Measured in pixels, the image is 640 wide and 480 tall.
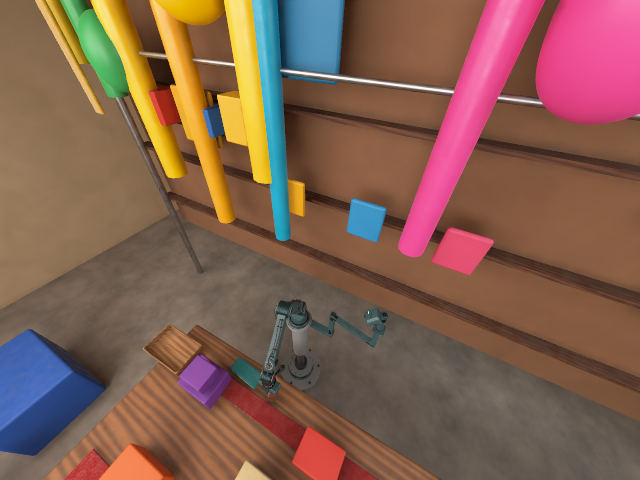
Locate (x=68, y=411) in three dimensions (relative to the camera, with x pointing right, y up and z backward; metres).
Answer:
(-1.955, -1.333, -1.794)

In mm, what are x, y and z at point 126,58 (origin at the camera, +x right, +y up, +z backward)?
(-986, 925, -1176)

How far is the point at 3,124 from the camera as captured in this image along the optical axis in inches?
84.51

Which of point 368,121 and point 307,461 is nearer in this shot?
point 368,121

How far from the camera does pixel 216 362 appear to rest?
1501 millimetres

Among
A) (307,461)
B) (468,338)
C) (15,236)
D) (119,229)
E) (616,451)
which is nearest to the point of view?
(307,461)

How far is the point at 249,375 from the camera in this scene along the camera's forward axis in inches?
56.20

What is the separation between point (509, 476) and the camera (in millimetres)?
1720

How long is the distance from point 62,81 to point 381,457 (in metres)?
4.221

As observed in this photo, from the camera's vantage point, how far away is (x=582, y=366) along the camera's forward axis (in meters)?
1.233

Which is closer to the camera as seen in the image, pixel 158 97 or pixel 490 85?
pixel 490 85

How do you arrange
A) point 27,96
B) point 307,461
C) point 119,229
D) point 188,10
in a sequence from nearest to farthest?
point 188,10
point 307,461
point 27,96
point 119,229

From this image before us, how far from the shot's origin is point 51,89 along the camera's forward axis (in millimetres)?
2329

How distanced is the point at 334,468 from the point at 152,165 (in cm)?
250.7

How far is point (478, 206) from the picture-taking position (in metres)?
1.081

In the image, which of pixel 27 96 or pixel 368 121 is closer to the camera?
pixel 368 121

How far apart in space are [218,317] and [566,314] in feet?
9.207

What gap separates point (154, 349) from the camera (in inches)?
60.61

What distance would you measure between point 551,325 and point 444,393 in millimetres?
1265

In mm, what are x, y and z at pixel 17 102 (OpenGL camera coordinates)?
(-2851, 1296, -2174)

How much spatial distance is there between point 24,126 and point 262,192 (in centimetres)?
263.1

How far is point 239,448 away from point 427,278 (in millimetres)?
1412

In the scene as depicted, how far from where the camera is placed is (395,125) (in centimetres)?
100.8
